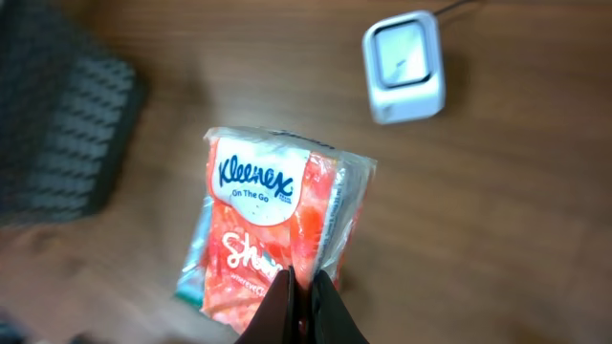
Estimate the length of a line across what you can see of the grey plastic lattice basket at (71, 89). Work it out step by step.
Physical size ≈ 35.0 cm
Edge pixels: (72, 25), (72, 219)
Size in the image = 219 - 25 = 194 px
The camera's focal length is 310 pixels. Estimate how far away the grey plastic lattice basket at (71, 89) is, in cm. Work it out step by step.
Depth = focal length * physical size / size in the image = 310 * 35.0 / 194 = 55.9 cm
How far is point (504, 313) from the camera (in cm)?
37.0
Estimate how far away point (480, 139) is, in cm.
42.1
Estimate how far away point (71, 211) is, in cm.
58.7
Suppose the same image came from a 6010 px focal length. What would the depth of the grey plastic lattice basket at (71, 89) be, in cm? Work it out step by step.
Depth = focal length * physical size / size in the image = 6010 * 35.0 / 194 = 1084.3 cm
